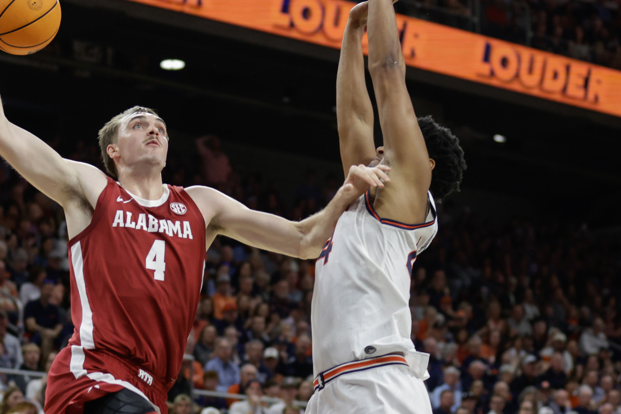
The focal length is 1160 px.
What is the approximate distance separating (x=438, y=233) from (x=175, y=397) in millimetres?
11171

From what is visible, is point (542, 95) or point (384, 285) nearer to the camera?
point (384, 285)

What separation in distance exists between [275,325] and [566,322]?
24.5ft

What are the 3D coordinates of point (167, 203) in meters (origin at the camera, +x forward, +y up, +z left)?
(5.17, 0.02, 0.64)

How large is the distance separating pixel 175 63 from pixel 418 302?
20.7 ft

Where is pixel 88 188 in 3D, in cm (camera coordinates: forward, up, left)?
(500, 8, 96)

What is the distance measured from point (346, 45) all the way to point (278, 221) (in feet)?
2.98

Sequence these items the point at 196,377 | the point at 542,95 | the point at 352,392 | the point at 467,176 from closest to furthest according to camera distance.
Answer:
the point at 352,392 < the point at 196,377 < the point at 542,95 < the point at 467,176

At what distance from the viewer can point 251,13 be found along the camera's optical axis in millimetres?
17386

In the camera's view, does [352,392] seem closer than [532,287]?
Yes

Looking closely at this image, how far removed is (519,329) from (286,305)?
4588 millimetres

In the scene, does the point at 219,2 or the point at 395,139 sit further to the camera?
the point at 219,2

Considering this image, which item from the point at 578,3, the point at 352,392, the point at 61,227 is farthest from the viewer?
the point at 578,3

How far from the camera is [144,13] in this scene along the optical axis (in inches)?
659

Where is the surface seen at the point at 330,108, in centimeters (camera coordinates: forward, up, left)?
(2425, 205, -42)

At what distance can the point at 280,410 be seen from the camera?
12838 mm

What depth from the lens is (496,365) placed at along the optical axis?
17689mm

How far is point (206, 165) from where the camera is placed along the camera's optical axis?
64.7ft

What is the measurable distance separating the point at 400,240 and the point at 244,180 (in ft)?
55.4

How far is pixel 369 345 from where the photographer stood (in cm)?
477

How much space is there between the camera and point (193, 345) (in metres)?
13.9

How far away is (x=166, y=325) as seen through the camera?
486cm

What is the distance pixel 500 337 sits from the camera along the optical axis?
718 inches
